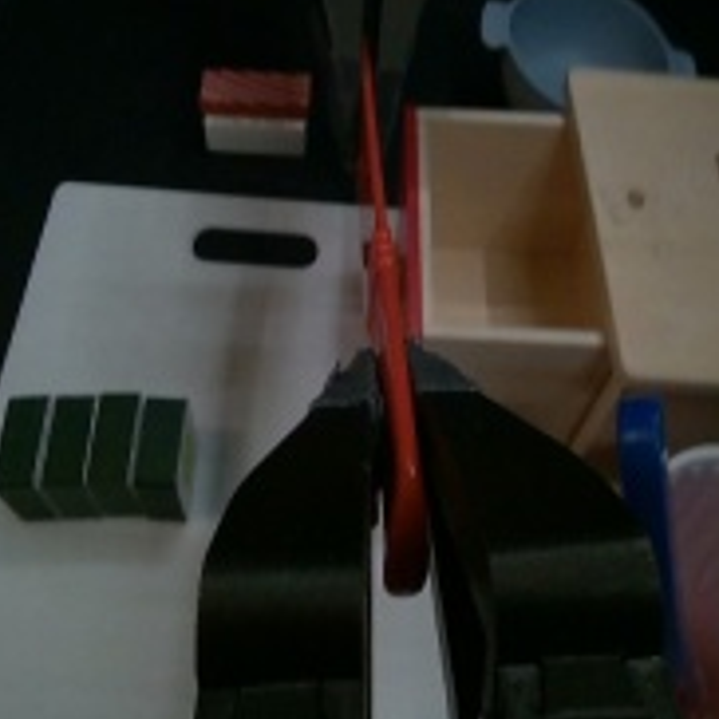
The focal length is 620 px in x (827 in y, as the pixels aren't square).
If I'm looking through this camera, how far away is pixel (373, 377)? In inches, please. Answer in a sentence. The z-distance from the camera to pixel (373, 377) is 4.8 inches.
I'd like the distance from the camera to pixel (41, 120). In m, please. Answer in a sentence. Along the camera's viewing axis, pixel (41, 120) is 0.431 meters out.
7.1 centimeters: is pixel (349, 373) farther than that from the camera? yes
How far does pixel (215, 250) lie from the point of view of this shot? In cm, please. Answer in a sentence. The z-distance from the camera to pixel (215, 250) is 40.0 centimeters.
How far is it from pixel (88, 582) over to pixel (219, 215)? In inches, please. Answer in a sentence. The distance of pixel (88, 582) from pixel (219, 215) is about 7.4 inches.
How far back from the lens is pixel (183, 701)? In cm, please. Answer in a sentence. Pixel (183, 701) appears at a camera distance of 29.7 centimeters.
